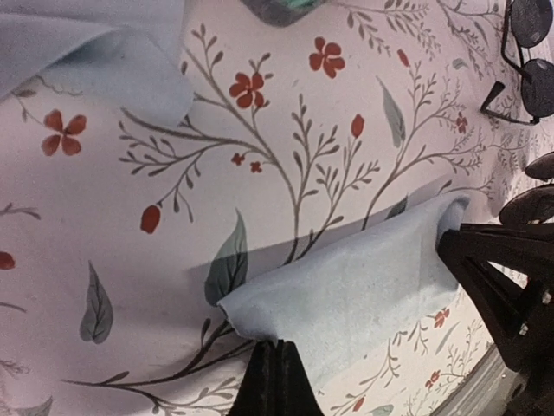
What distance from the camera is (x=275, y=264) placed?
0.101m

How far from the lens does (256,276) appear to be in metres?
0.098

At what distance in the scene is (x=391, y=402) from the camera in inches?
6.02

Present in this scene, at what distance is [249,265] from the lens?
0.317ft

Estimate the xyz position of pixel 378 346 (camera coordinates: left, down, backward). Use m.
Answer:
(-0.054, 0.073, -0.134)

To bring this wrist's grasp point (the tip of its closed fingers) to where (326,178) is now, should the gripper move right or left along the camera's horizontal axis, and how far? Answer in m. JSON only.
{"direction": "right", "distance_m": 0.019}

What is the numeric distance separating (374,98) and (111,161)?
10.2cm

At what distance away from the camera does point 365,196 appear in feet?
0.382

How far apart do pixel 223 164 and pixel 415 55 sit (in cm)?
11.2

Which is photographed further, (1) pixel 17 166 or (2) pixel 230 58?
(2) pixel 230 58

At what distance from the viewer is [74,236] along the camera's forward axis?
70mm

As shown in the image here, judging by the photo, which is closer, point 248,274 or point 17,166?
point 17,166

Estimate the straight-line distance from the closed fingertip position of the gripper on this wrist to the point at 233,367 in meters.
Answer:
0.018

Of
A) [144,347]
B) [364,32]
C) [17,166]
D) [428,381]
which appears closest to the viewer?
[17,166]

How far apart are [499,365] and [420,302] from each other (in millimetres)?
314

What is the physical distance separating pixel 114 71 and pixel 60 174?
3.2 centimetres

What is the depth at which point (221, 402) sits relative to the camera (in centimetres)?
9.7

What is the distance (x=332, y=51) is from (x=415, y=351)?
17.1cm

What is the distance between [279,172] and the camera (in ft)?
0.320

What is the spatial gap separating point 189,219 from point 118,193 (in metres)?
0.023

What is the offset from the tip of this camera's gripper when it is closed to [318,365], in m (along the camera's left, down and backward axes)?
(-0.018, 0.017, -0.019)

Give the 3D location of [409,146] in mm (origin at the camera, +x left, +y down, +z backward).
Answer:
(-63, -27, -127)

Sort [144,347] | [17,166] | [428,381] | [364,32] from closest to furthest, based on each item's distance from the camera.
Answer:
1. [17,166]
2. [144,347]
3. [364,32]
4. [428,381]

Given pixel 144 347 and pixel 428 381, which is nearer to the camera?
pixel 144 347

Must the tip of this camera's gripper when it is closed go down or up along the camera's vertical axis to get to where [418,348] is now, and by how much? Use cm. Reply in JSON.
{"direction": "down", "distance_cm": 3.9}

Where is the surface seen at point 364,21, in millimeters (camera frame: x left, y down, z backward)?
(-39, -80, -108)

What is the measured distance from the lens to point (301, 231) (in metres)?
0.104
